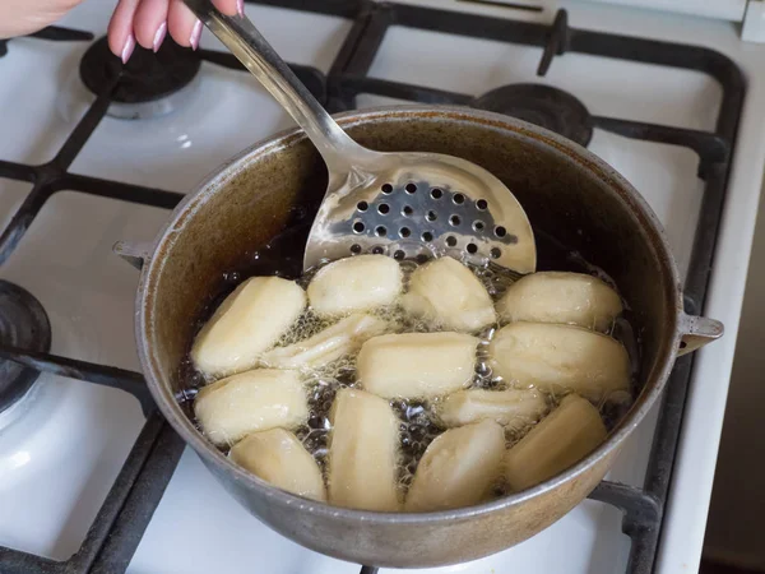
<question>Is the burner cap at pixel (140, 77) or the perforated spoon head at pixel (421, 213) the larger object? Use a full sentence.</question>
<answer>Measured along its longest side, the larger of the perforated spoon head at pixel (421, 213) and the burner cap at pixel (140, 77) is the perforated spoon head.</answer>
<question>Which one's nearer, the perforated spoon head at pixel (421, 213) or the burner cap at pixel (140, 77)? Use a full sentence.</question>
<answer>The perforated spoon head at pixel (421, 213) and the burner cap at pixel (140, 77) differ in depth, and the closer of them is the perforated spoon head.</answer>
